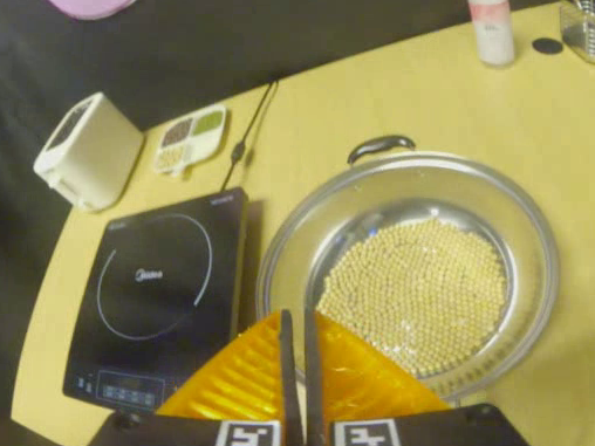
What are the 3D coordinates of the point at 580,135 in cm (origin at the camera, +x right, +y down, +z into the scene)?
(35.5, -10.6, 36.0)

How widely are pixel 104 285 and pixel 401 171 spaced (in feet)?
1.34

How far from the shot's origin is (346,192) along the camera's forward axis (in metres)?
0.39

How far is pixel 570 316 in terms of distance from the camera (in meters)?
0.28

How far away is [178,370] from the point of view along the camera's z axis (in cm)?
35.2

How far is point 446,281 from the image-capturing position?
1.155 feet

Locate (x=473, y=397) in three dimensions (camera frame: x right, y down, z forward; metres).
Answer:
(0.155, 0.185, 0.279)

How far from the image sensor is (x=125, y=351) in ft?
1.25

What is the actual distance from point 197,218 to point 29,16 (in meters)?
0.56

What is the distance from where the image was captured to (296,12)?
0.55 metres

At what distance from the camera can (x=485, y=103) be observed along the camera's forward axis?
0.46 metres

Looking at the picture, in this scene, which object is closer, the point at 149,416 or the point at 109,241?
the point at 149,416

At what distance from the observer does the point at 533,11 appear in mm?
509

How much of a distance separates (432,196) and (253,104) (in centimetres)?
45.1

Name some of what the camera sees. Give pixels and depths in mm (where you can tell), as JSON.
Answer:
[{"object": "cooktop", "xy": [154, 294], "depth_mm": 423}, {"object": "pot", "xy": [414, 275], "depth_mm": 371}, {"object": "glass", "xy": [589, 26]}]

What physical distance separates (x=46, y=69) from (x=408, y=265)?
2.578 feet

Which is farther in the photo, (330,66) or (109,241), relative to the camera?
(330,66)

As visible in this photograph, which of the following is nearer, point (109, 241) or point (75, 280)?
point (109, 241)
